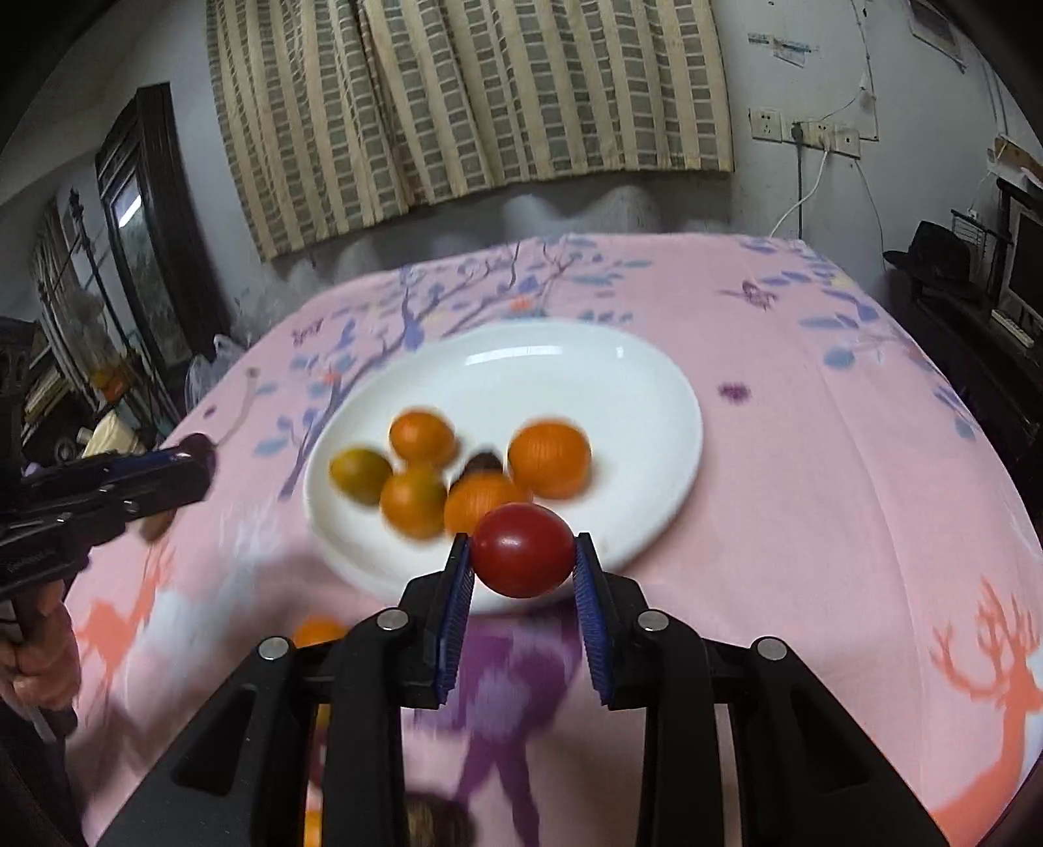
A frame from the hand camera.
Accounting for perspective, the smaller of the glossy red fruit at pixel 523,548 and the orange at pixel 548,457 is the glossy red fruit.
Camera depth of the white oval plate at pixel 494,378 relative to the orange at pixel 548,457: farther.
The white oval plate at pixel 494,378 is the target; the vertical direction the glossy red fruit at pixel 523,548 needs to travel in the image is up.
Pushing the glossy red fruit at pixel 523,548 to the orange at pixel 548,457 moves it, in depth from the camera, farther
